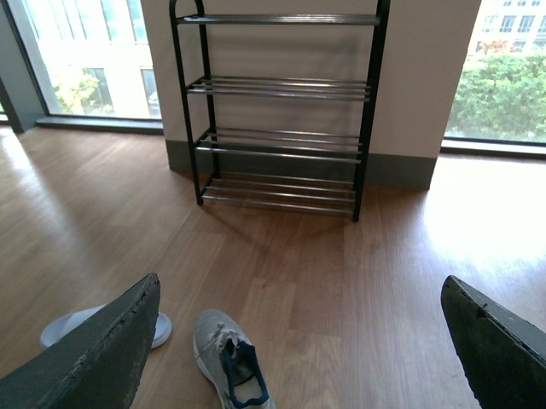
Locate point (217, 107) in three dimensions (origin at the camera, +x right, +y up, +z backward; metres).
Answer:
(-0.195, 0.350, -1.179)

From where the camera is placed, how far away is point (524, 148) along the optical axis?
4.741ft

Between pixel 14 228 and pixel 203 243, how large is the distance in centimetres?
56.1

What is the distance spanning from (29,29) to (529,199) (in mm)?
2220

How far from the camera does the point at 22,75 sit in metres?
1.596

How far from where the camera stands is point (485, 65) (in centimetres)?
136.7

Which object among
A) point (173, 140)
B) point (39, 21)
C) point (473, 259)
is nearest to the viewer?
point (473, 259)

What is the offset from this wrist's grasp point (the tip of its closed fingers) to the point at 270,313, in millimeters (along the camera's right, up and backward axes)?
(-13, -203, -630)

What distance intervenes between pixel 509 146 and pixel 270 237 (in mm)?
1212

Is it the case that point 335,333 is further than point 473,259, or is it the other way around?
point 473,259

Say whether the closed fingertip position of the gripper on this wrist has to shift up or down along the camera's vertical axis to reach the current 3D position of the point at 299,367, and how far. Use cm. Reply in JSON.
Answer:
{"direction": "down", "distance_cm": 27.4}

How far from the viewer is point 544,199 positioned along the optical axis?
3.633 ft

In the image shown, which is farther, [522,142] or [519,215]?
[522,142]

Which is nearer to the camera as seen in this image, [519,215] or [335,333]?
[335,333]

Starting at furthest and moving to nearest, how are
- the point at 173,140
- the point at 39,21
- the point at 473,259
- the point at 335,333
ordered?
1. the point at 39,21
2. the point at 173,140
3. the point at 473,259
4. the point at 335,333

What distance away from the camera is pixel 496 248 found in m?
0.903

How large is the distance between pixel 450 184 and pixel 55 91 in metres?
1.961

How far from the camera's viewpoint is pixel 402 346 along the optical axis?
0.661 meters

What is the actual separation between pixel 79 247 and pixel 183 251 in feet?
0.936

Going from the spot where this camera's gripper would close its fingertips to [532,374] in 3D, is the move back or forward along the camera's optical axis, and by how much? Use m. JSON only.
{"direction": "back", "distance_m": 0.032}

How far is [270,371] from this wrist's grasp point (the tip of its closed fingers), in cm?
59.1

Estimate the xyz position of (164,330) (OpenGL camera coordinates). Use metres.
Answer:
(-0.217, -0.243, -0.674)

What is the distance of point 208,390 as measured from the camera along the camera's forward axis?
0.593 m

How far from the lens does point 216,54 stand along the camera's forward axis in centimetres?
106.0

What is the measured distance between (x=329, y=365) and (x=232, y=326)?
7.69 inches

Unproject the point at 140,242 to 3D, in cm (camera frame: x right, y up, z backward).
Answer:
(-36.3, -9.3, -92.5)

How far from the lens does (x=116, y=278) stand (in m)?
0.816
